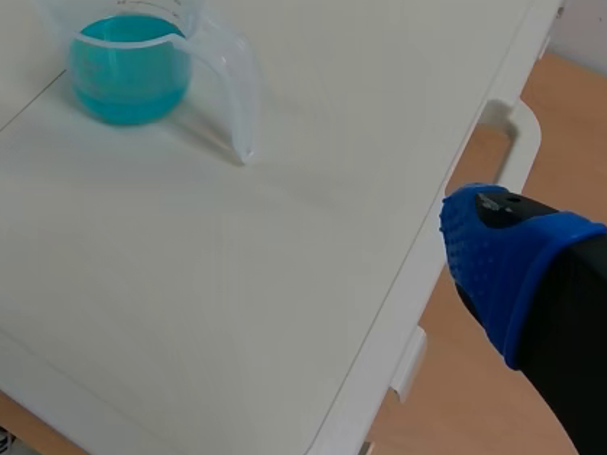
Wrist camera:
how far away is the surface at (235,287) from the camera in this shot
No need to be exact. The surface at (235,287) has a depth from the camera of 0.31 meters.
How far does the surface at (394,260) lie from the point of view of this shot? No need to be exact. Along the camera's viewing axis, the surface at (394,260) is 0.33 meters out.
what is distance of the surface at (215,255) to the camera
No need to be exact. The estimated depth of the surface at (215,255) from the camera is 0.32 meters.
